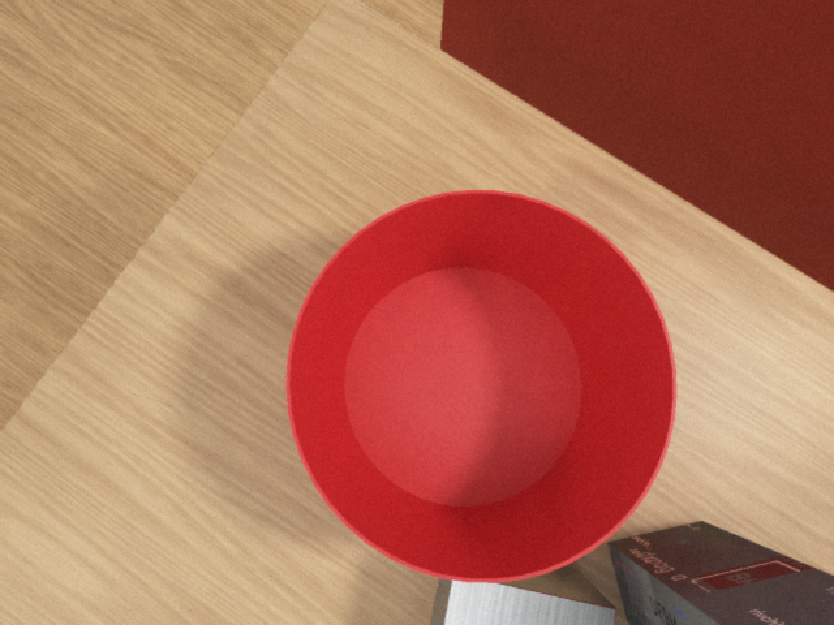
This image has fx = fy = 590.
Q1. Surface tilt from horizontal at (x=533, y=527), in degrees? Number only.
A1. 83

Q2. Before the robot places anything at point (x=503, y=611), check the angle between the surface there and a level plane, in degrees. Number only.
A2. 0

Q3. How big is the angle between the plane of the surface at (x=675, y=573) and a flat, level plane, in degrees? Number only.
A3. 90

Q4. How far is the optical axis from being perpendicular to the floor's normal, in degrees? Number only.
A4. 81

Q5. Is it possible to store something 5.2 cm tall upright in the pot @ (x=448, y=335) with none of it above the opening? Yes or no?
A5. yes

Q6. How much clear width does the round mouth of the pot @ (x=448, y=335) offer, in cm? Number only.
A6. 18.1

